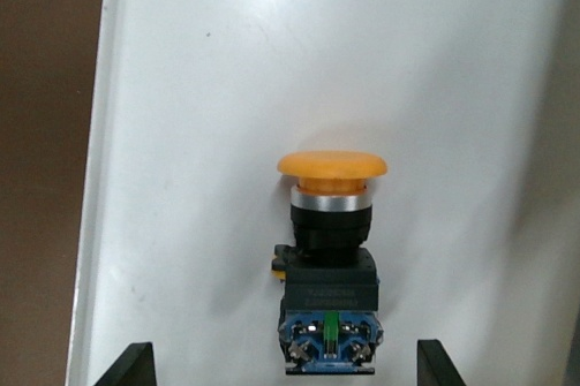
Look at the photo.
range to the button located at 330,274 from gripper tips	3.7 centimetres
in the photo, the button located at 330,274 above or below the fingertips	above
